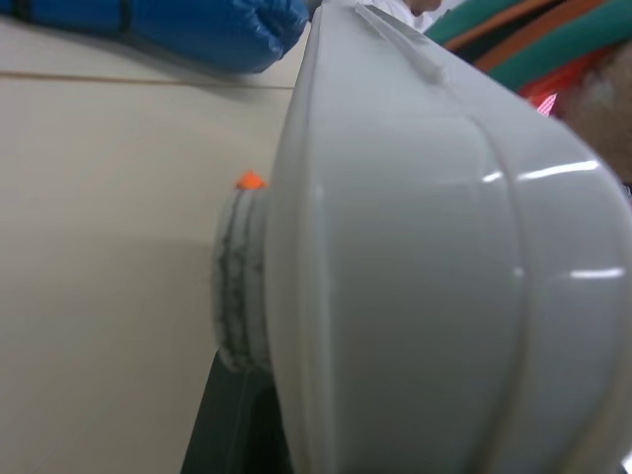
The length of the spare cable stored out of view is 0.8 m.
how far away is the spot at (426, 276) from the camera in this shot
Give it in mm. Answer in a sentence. The spot at (426, 276) lies at roughly 52 millimeters from the camera.
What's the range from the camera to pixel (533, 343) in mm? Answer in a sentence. Relative to the camera, pixel (533, 343) sits at a depth of 50 millimeters.
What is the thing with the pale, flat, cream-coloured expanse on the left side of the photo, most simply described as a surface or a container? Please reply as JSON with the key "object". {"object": "surface"}
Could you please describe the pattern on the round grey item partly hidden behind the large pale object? Light and dark stripes
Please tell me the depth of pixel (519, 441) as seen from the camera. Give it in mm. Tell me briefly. Measured from the camera, pixel (519, 441) is 51 millimeters away.
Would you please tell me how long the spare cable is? The spare cable is 0.8 m long.
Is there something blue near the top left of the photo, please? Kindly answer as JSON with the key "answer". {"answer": "yes"}
